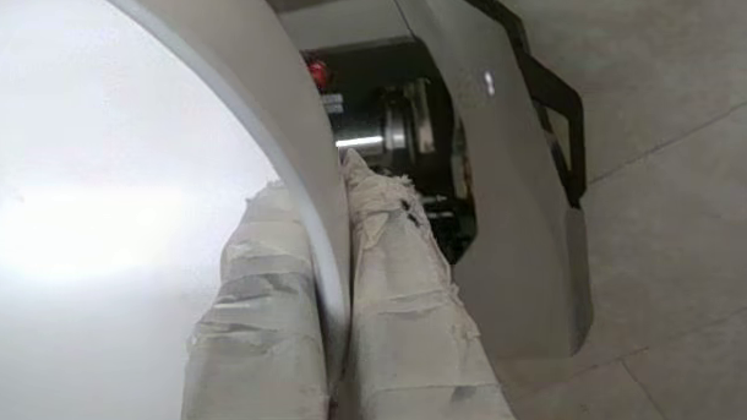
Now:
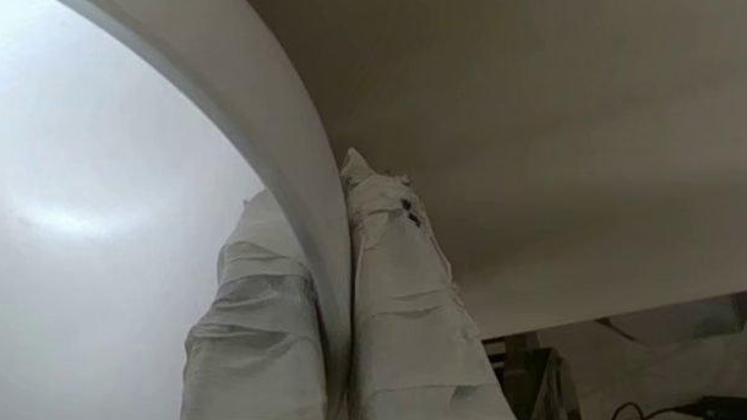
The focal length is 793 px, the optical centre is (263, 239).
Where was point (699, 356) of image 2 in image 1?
[539, 403]
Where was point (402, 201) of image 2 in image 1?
on the gripper
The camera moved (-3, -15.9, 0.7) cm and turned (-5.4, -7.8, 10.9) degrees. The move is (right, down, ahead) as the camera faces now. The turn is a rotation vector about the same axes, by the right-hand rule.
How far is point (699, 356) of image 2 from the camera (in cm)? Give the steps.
Same point in image 1: (539, 403)
Lens distortion: small
Without the rotation = (539, 403) rotated by (5.4, 7.8, -10.9) degrees = (683, 266)
Disparity in y = 266 - 356 = -90 px
Pixels from centre = 266 - 239 = 27 px
Depth = (focal length × move down - pixels from centre × move ahead) / disparity = (793 × (-15.9) - 27 × 0.7) / (-90) = (-12608.7 - 18.9) / (-90) = -12627.6 / (-90) = 140.3 cm
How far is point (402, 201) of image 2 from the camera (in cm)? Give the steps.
Same point in image 1: it moves with the camera, so can't triangulate
Depth ≈ 12.2 cm
